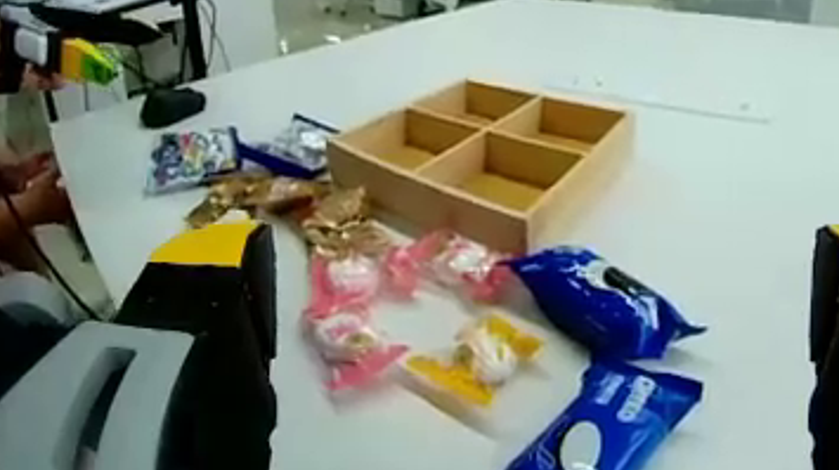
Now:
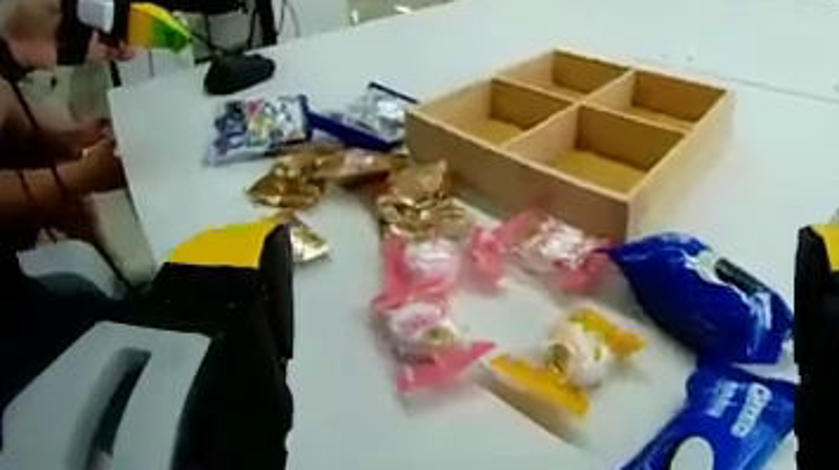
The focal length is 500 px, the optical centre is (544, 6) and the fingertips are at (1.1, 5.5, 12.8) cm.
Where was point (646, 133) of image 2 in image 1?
[548, 156]
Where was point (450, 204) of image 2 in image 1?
[369, 225]
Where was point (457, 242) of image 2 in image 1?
[374, 258]
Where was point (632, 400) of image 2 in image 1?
[533, 393]
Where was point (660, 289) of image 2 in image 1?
[557, 296]
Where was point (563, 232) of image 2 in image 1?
[469, 248]
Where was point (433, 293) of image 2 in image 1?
[355, 304]
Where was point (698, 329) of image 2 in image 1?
[590, 330]
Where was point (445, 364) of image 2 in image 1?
[366, 366]
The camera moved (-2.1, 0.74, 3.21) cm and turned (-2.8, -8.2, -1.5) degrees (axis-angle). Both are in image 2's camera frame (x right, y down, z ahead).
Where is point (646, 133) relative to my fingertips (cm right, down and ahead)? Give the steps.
Same point in image 1: (548, 156)
Lens distortion: too large to triangulate
Estimated depth ≈ 37.2 cm
Right of the camera ≈ 7.9 cm
Down from the camera ≈ 9.8 cm
Offset = (right, down, depth) − fingertips = (7.9, 9.8, 37.2) − (1.1, 5.5, 12.8) = (6.8, 4.3, 24.4) cm
Would closing now pinch that exact spot? no
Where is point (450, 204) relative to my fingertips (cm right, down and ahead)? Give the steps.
Same point in image 1: (369, 225)
Lens distortion: too large to triangulate
Estimated depth ≈ 32.4 cm
Right of the camera ≈ -6.5 cm
Down from the camera ≈ 13.7 cm
Offset = (right, down, depth) − fingertips = (-6.5, 13.7, 32.4) − (1.1, 5.5, 12.8) = (-7.6, 8.2, 19.6) cm
Would closing now pinch that exact spot? no
